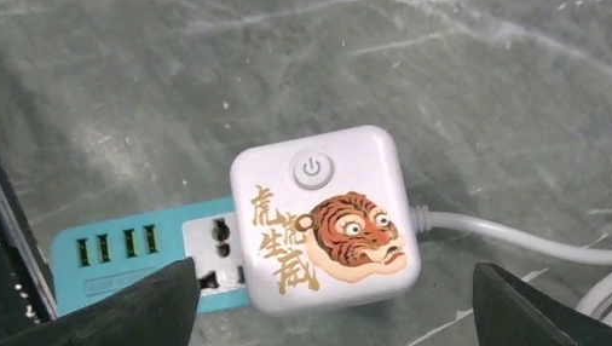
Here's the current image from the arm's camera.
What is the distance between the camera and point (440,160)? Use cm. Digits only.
25.8
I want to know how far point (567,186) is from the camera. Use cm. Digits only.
24.6
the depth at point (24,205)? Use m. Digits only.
0.284
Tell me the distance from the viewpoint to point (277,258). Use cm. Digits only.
16.7
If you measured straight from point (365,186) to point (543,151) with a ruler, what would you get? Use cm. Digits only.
12.9
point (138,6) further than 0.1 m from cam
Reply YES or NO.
YES
